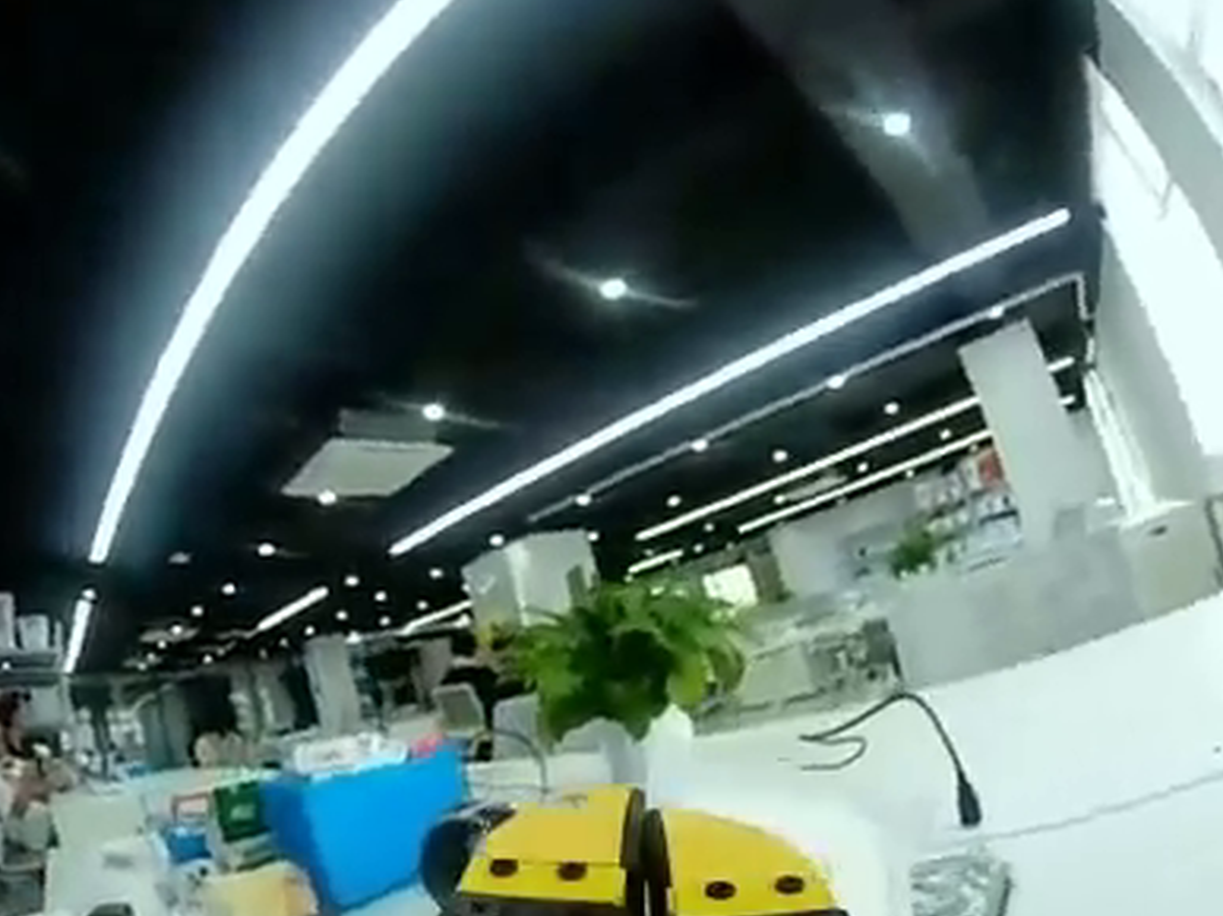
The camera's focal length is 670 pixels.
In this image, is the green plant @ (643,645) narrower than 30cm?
Yes
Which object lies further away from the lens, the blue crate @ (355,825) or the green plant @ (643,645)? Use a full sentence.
Of the two, the blue crate @ (355,825) and the green plant @ (643,645), the farther is the green plant.
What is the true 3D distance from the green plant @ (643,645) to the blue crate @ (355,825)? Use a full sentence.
The actual distance between the green plant @ (643,645) and the blue crate @ (355,825) is close to 0.437m.
